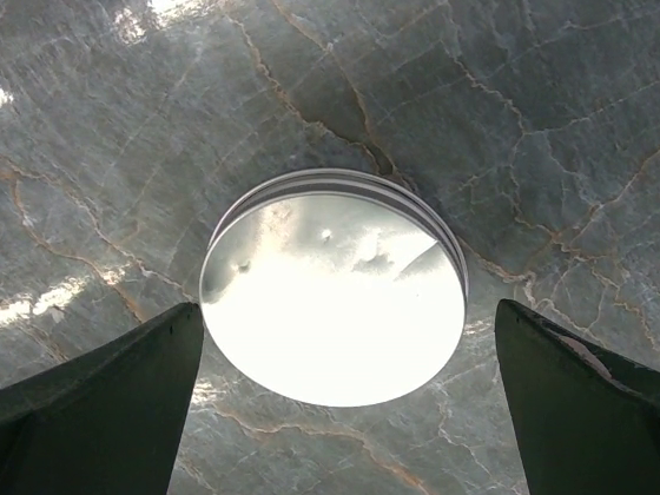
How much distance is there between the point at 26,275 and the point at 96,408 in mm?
111

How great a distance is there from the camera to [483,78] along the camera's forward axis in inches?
5.02

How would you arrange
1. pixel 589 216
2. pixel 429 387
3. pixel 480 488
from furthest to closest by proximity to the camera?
pixel 480 488 > pixel 429 387 > pixel 589 216

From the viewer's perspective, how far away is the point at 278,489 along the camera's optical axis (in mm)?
225

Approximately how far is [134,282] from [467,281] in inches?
4.33

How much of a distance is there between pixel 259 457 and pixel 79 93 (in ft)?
0.508

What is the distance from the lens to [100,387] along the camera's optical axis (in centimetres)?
9.2

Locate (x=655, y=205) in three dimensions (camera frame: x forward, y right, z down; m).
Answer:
(0.139, 0.092, -0.012)

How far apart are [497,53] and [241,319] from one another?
0.105 m

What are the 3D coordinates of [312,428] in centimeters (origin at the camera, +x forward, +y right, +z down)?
(20.2, -0.7, 7.2)

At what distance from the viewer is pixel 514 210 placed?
14.5cm

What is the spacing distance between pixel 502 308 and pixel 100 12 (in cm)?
13.1

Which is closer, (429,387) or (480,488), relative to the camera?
(429,387)

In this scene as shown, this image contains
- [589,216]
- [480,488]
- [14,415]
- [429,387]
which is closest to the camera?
[14,415]

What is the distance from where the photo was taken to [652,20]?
116mm

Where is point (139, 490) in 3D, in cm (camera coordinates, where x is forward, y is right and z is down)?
(10.8, -4.0, 5.1)

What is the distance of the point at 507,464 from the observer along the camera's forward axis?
200mm

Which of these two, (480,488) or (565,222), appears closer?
(565,222)

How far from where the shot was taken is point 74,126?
148mm

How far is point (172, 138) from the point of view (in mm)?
146

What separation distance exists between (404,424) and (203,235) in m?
0.105

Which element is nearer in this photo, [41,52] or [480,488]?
[41,52]

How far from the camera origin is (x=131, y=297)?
0.178 meters
